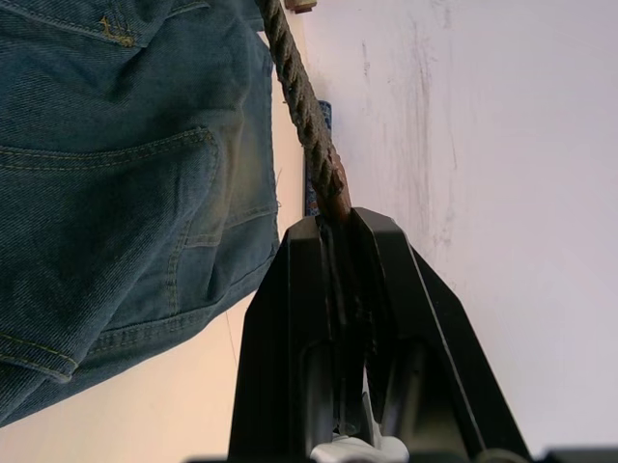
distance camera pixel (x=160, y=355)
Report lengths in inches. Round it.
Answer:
11 in.
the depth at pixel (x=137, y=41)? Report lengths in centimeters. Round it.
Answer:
24 cm.
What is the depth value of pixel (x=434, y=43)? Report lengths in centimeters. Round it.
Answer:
64 cm.
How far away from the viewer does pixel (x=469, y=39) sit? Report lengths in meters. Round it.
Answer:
0.63 m.
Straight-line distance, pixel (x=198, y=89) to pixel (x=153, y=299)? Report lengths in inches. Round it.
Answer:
7 in.
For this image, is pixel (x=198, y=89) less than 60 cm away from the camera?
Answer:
Yes.
